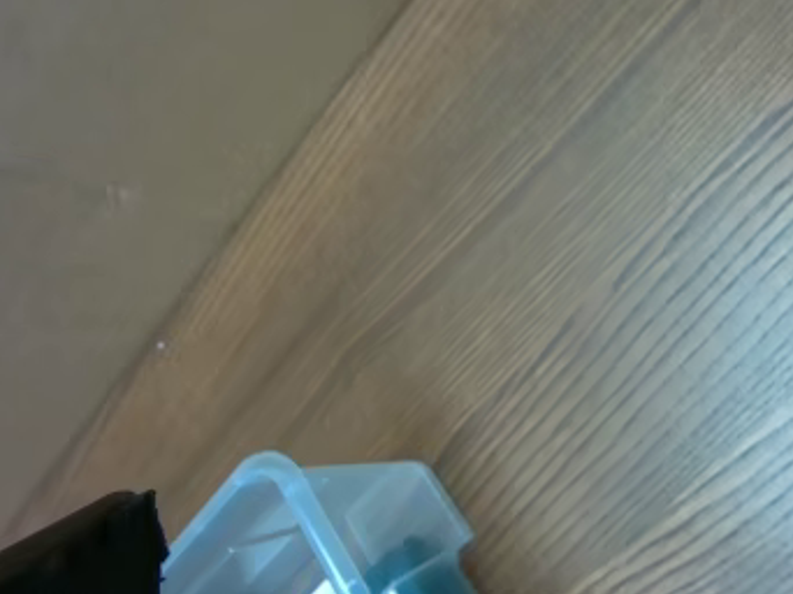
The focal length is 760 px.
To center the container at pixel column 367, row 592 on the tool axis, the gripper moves 6.8 cm to the left and 22.1 cm down.
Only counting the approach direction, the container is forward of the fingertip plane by 18.8 cm.
